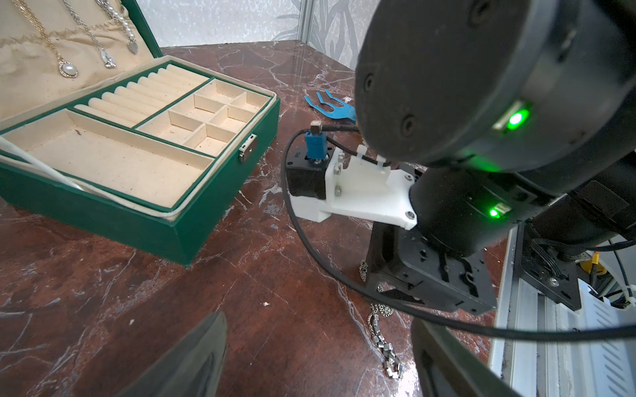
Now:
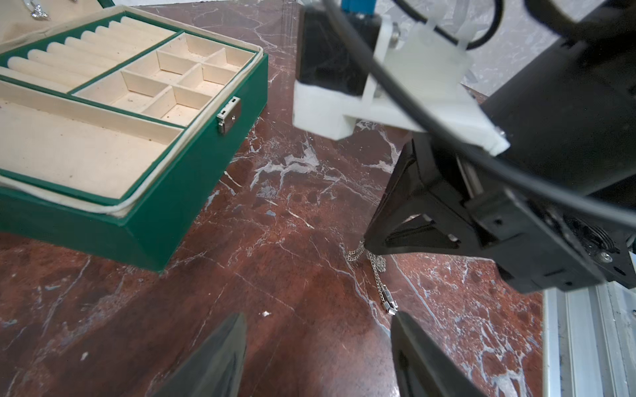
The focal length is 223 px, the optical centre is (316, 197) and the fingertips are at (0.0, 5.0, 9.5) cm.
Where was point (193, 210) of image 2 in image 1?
[214, 220]
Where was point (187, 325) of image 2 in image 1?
[206, 307]
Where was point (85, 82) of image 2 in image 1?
[144, 119]
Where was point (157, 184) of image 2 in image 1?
[196, 199]
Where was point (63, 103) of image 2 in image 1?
[128, 135]
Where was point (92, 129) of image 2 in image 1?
[145, 153]
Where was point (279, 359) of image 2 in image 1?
[274, 338]
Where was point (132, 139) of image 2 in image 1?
[173, 163]
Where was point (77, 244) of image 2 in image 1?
[129, 240]
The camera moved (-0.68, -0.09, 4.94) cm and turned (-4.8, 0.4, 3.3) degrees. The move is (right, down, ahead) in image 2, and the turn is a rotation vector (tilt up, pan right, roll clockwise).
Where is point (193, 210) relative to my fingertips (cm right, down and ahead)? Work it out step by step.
In image 1: (214, 220)
Lens distortion: small
With the camera's turn undone = (214, 220) rotated by (4.8, -0.4, -3.3) degrees = (214, 207)
Shift in x = 214 − 193 = 21 px
Pixels from centre = 214 − 316 = -102 px
Depth = (focal length × move right − pixels from centre × move ahead) ÷ shift = (223 × (-0.68) − (-102) × 4.94) ÷ 21 = (-151.64 − (-503.88)) ÷ 21 = 352.24 ÷ 21 = 16.8 cm
Right of the camera = (x − centre x) × depth ÷ focal length = (193 − 316) × 16.8 ÷ 223 = -9.3 cm
Down from the camera = (y − centre y) × depth ÷ focal length = (210 − 197) × 16.8 ÷ 223 = 1.0 cm
Offset = (right, down, depth) − fingertips = (-9.3, 1.0, 16.8) − (0.0, 5.0, 9.5) = (-9.3, -4.0, 7.3) cm
Between the fingers? no
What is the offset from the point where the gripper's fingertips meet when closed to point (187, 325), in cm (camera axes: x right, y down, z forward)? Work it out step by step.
In image 1: (206, 307)
Lens distortion: small
With the camera's turn undone = (206, 307) rotated by (4.8, -0.4, -3.3) degrees = (214, 291)
Shift in y = 291 − 325 = -34 px
Pixels from centre = 291 − 197 = 94 px
Depth = (focal length × move down − pixels from centre × move ahead) ÷ shift = (223 × (-0.09) − 94 × 4.94) ÷ (-34) = (-20.07 − 464.36) ÷ (-34) = -484.43 ÷ (-34) = 14.2 cm
Right of the camera ≈ -8.3 cm
Down from the camera ≈ 7.7 cm
Offset = (right, down, depth) − fingertips = (-8.3, 7.7, 14.2) − (0.0, 5.0, 9.5) = (-8.3, 2.7, 4.7) cm
Between the fingers? no
